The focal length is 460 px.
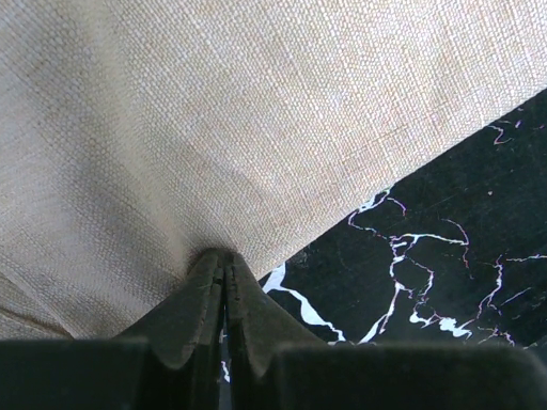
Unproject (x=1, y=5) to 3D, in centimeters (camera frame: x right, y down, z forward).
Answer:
(-4.9, -3.6, 7.8)

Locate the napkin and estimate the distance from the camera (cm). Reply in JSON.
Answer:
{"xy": [107, 103], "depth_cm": 9.8}

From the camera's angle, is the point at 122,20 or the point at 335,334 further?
the point at 335,334

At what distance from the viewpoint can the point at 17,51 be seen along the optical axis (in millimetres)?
84

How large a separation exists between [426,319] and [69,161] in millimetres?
186

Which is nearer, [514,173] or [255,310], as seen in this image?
[255,310]

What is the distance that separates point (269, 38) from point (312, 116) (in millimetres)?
26

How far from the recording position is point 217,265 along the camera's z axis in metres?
0.125

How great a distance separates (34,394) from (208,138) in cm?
9.2

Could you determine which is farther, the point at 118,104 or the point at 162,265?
the point at 162,265

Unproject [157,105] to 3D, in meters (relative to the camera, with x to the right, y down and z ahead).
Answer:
(-0.027, -0.023, 0.106)

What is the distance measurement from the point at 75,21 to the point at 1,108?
0.024m

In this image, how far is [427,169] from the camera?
0.522 feet

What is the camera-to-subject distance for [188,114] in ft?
0.361

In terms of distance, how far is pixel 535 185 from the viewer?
187 millimetres

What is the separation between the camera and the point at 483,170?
170mm

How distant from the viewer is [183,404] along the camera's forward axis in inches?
1.90

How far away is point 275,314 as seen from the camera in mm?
92
